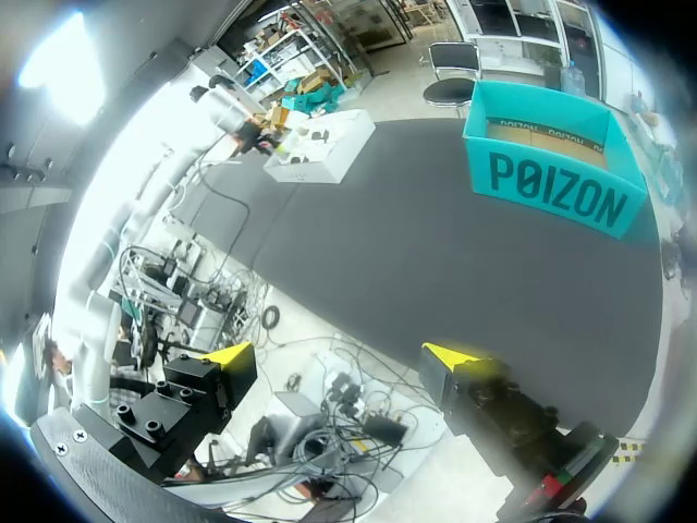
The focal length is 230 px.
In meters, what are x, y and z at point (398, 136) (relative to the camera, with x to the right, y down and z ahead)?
(0.187, -0.417, 0.657)

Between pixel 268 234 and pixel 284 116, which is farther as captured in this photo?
pixel 284 116

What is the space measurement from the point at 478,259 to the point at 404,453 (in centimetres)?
96.4

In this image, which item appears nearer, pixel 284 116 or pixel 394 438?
pixel 394 438

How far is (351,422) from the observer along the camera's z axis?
3.102ft

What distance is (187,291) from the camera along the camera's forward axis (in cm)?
209.0

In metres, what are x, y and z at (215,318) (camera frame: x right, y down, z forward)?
(-1.147, 0.498, 1.835)

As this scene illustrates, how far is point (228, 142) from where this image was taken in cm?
405.8

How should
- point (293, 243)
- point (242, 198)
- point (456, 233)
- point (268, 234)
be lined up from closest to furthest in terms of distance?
point (456, 233) → point (293, 243) → point (268, 234) → point (242, 198)

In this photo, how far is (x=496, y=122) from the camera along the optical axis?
45.5 centimetres

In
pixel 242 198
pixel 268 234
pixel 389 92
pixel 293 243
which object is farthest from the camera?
pixel 389 92

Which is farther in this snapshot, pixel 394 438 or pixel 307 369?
pixel 307 369

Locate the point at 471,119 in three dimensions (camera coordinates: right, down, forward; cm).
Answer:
(27.4, -30.5, 35.6)

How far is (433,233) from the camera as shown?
463 millimetres

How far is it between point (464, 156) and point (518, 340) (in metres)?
0.46

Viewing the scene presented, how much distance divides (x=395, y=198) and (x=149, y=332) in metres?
2.35

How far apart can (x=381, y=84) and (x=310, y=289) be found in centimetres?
343.2

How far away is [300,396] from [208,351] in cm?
128.5

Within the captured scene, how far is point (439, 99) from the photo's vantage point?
3.092 ft

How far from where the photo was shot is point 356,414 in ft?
3.13

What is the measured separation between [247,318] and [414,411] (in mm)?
1538

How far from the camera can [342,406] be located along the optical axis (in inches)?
39.47

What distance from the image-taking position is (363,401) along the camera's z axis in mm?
977
